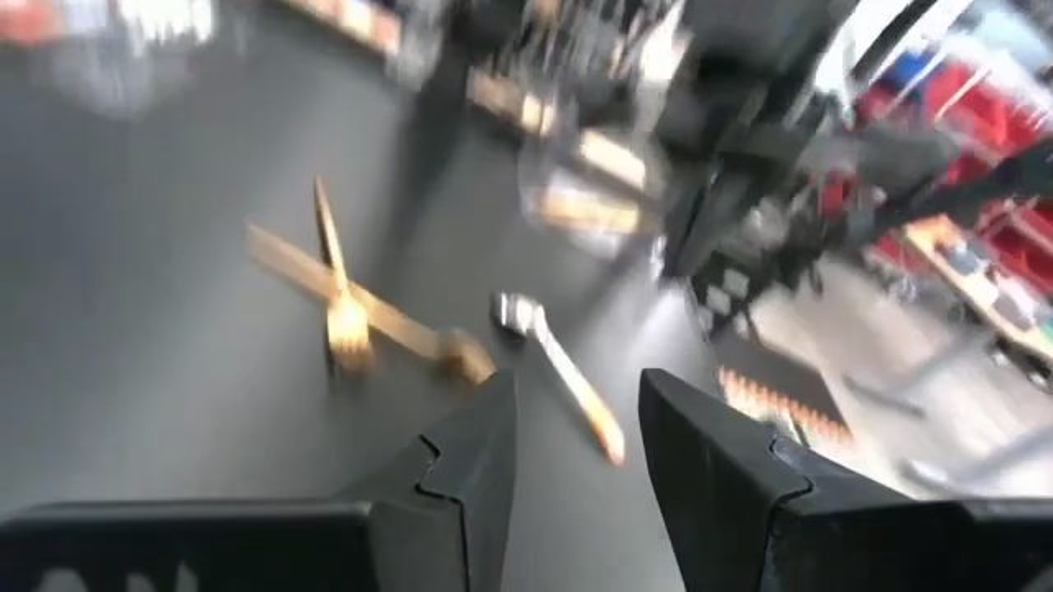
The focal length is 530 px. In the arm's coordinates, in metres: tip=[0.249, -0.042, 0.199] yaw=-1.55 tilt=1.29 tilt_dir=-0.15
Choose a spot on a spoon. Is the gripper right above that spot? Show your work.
Spoon: pixel (517, 311)
Going straight down, the gripper lands: below the image
Gap right in the image ≈ 0.088 m
Gap up in the image ≈ 0.287 m
Image right, in the arm's axes = (cos(yaw), sin(yaw)) = (cos(-1.55), sin(-1.55)) = (0.021, -1.000)
Image up, in the arm's axes = (-sin(yaw), cos(yaw)) = (1.000, 0.021)
Move = gap right * image right + gap up * image up = 0.088 * (0.021, -1.000) + 0.287 * (1.000, 0.021) = (0.289, -0.082) m
New position = tip + move = (0.249, -0.042) + (0.289, -0.082) = (0.538, -0.124) m
Distance to move = sqrt(0.289^2 + (-0.082)^2) = 0.300 m
Lined up (within 0.02 m)? 0.300 >= 0.02, so no
